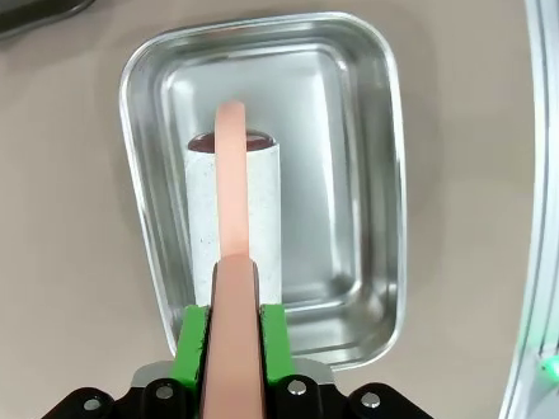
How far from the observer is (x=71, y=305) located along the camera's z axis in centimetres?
28.2

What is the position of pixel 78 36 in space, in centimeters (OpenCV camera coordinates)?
(-11.4, -10.1, 23.5)

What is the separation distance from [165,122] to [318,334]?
0.503 feet

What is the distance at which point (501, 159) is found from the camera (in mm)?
276

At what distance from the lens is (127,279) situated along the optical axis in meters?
0.280

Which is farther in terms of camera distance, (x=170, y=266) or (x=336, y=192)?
(x=336, y=192)

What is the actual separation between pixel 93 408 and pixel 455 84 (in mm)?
256

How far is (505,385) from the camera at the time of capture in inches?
13.10

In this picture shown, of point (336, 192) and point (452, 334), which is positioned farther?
point (452, 334)

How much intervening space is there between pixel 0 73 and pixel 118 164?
0.096 m

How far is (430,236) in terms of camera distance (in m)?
0.288

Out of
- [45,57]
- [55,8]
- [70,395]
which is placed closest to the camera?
[70,395]

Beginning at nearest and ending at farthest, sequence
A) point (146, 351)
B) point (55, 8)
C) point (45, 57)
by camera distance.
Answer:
point (55, 8) < point (45, 57) < point (146, 351)

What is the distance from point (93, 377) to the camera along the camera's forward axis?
300 millimetres

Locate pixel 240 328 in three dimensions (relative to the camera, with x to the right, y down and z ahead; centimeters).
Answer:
(-1.0, 3.3, 12.6)

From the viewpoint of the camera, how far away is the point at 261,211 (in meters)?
0.189

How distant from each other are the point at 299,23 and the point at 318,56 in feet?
0.161

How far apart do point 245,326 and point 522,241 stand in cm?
24.7

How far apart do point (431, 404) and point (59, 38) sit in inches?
14.44

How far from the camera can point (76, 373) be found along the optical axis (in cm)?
29.8

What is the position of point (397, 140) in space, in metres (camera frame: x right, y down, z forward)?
(0.055, -0.032, 0.209)

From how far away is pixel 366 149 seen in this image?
0.252m

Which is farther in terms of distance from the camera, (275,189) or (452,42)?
(452,42)
